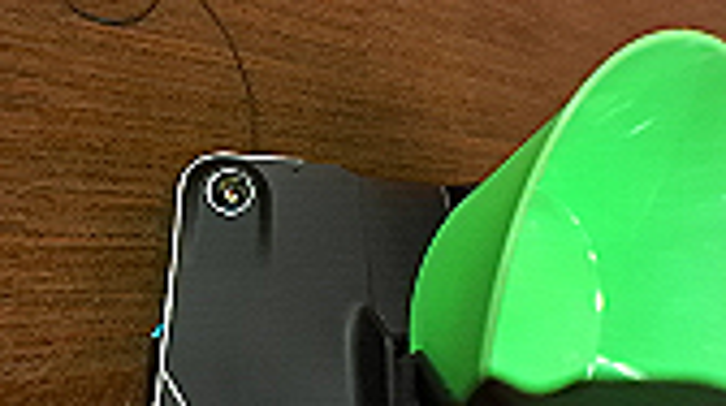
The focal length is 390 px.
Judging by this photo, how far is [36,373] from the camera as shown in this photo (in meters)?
0.580

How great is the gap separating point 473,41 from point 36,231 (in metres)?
0.985

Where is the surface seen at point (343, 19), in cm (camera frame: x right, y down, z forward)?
(-4.6, -43.4, 92.5)

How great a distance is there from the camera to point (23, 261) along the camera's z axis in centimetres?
61.2

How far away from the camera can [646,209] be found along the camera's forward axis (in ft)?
0.569

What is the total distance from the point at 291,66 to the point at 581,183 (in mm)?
780

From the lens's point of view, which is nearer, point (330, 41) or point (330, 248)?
point (330, 248)

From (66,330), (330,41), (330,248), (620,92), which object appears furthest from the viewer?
(330,41)

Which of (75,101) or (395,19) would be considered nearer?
(75,101)

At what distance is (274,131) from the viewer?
2.409ft

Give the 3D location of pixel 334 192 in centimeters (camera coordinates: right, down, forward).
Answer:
(-3.9, -1.5, 54.1)

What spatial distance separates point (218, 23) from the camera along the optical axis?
81.8 cm

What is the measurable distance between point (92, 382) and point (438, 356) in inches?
26.11

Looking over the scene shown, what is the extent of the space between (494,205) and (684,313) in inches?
3.81

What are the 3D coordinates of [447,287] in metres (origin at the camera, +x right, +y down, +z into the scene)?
(0.037, 0.037, 0.174)

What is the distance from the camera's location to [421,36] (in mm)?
959

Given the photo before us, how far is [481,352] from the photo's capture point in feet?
0.459

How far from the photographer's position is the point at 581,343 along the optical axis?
17.9cm

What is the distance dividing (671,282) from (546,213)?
0.062 metres

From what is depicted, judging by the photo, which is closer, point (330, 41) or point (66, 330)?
point (66, 330)

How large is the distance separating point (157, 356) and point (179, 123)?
0.422 m

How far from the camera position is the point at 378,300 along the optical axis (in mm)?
528

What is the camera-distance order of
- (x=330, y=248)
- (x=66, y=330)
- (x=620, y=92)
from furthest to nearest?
1. (x=66, y=330)
2. (x=330, y=248)
3. (x=620, y=92)
